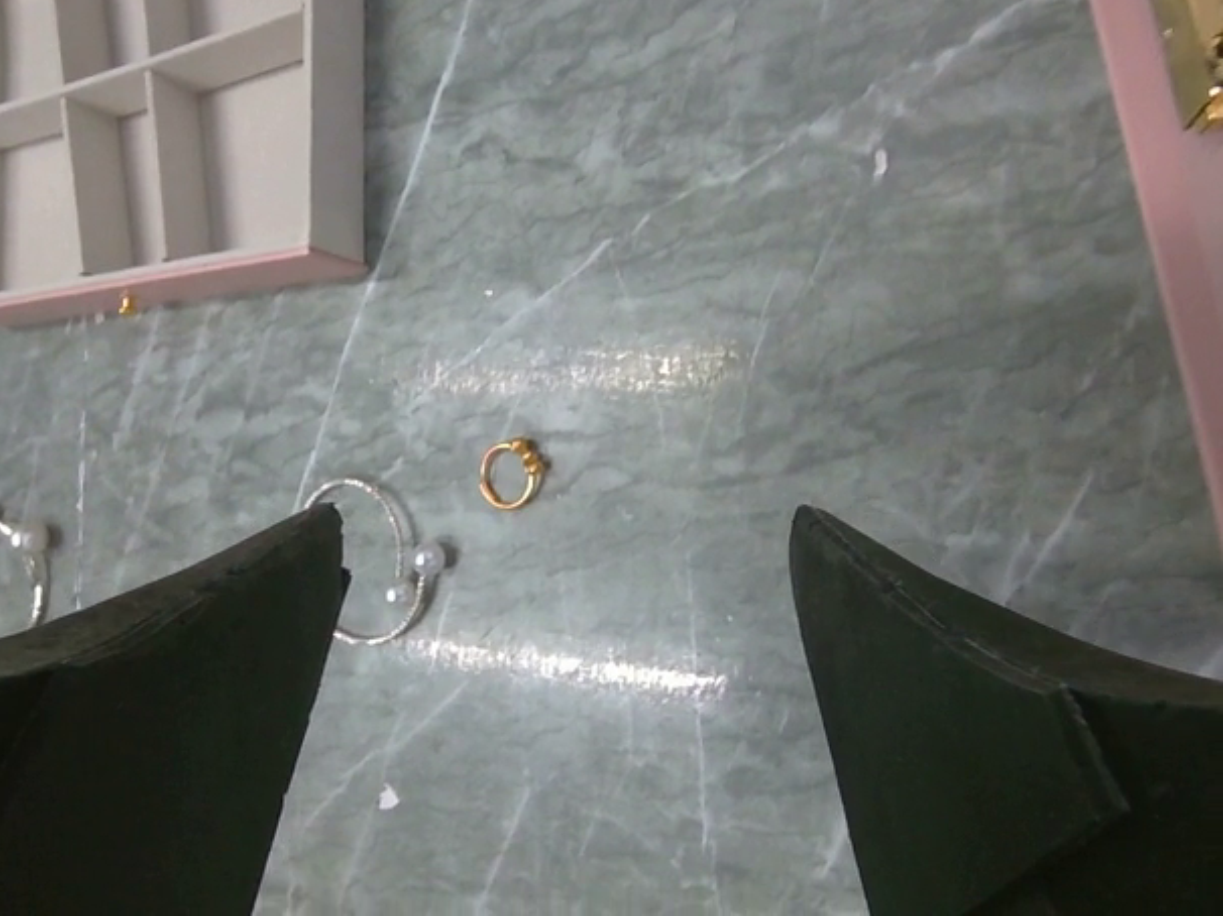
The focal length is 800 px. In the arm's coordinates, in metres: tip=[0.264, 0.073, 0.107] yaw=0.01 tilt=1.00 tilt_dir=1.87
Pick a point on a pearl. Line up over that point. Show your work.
Pearl: pixel (430, 557)
Where the gripper would land: (714, 508)
Error right in the image ≈ -0.096 m
Error up in the image ≈ -0.017 m
Image right, in the arm's axes = (cos(yaw), sin(yaw)) = (cos(0.01), sin(0.01)) = (1.000, 0.010)
Image up, in the arm's axes = (-sin(yaw), cos(yaw)) = (-0.010, 1.000)
Move = error right · image right + error up · image up = -0.096 · (1.000, 0.010) + (-0.017) · (-0.010, 1.000) = (-0.096, -0.018) m
Goal = tip + move = (0.264, 0.073) + (-0.096, -0.018) = (0.168, 0.055) m
Length of the move = √((-0.096)² + (-0.018)²) = 0.098 m
Lined up already (within 0.02 m)? 0.098 ≥ 0.02, so no
